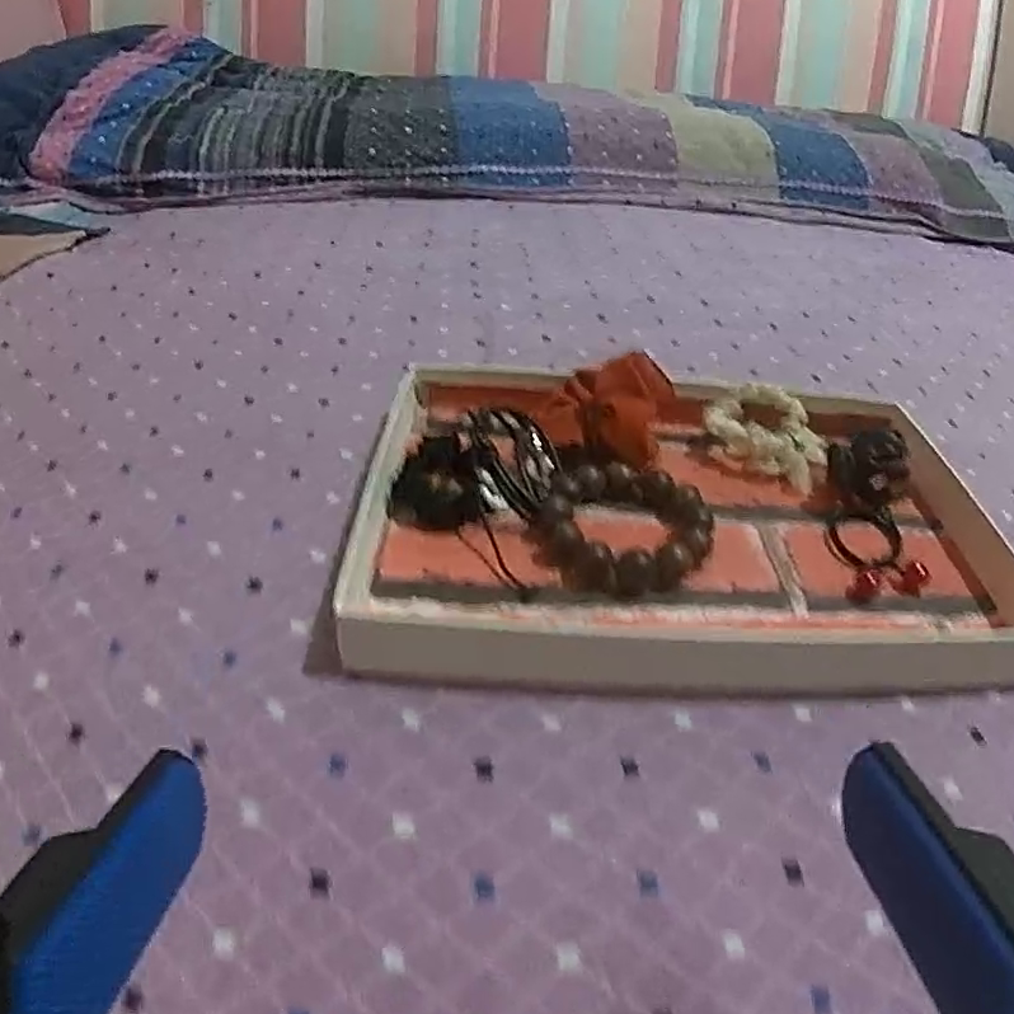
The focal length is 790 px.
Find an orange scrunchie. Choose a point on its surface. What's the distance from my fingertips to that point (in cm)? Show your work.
Where the fingertips would meet: at (516, 725), depth ≈ 13.1 cm
Orange scrunchie: at (605, 407), depth ≈ 43.2 cm
Ahead = object depth − fingertip depth = 43.2 − 13.1 = 30.1 cm
Right of the fingertips ≈ 4.9 cm
Down from the fingertips ≈ -9.8 cm
Distance = √(ahead² + right² + down²) = √(30.1² + 4.9² + (-9.8)²) = 32.0 cm
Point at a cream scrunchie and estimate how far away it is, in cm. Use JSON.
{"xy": [788, 452], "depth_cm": 45.4}
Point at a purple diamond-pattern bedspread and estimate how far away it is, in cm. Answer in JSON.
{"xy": [47, 555], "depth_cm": 35.8}
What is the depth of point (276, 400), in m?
0.520
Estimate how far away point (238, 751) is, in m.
0.273
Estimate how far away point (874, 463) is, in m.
0.419
